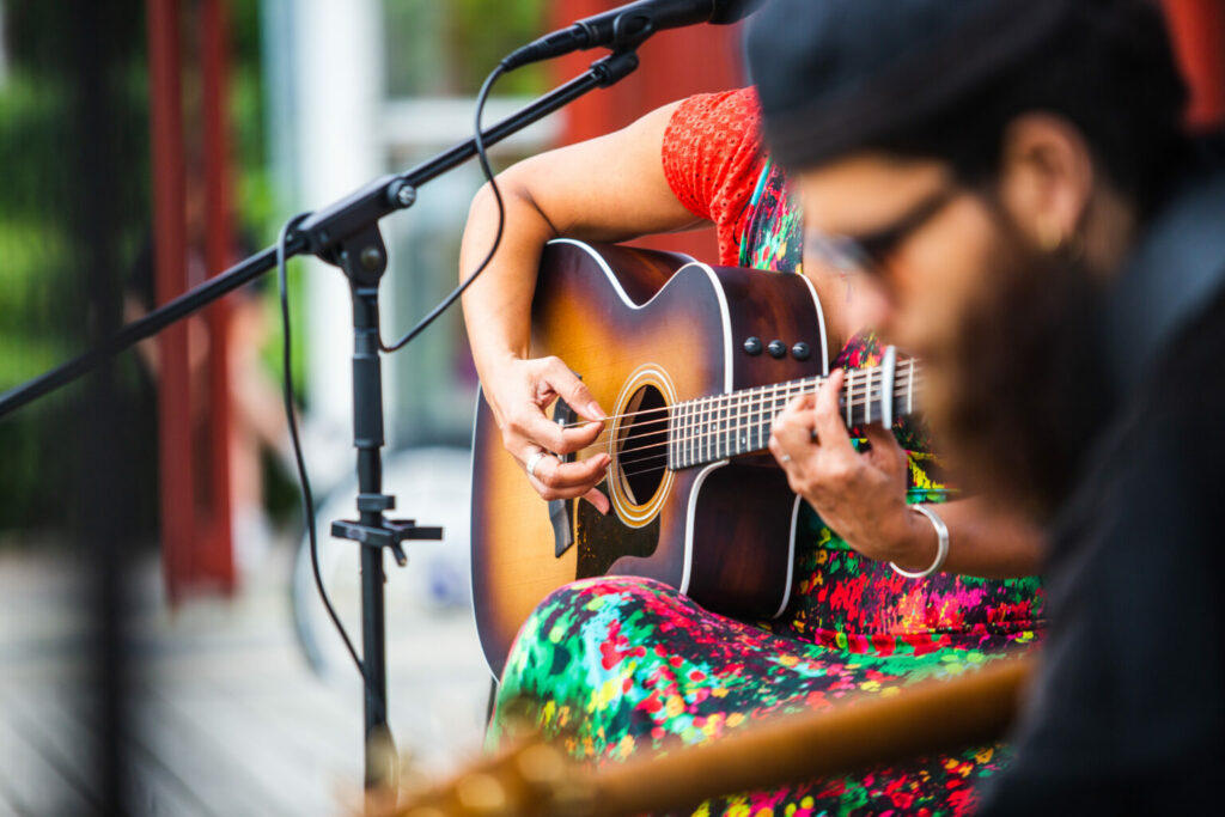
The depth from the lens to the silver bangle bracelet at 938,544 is 1.81 meters.
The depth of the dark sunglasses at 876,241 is 1.32 meters.
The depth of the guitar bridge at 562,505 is 2.32 meters.
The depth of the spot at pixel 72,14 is 1.18 meters.
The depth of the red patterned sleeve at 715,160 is 2.22 meters.
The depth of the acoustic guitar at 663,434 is 2.15 meters.
